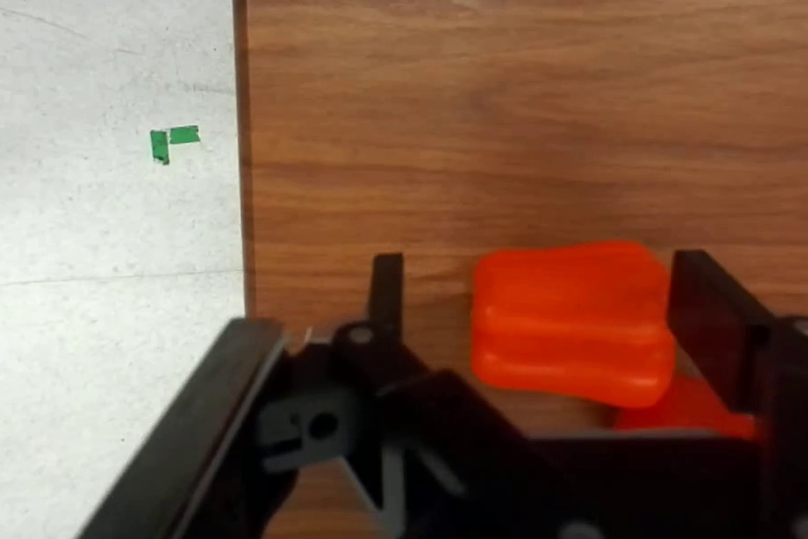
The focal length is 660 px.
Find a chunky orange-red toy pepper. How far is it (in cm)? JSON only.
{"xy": [572, 338], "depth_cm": 17.7}
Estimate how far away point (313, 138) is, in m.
0.214
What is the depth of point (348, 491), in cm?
22.5
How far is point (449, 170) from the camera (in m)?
0.215
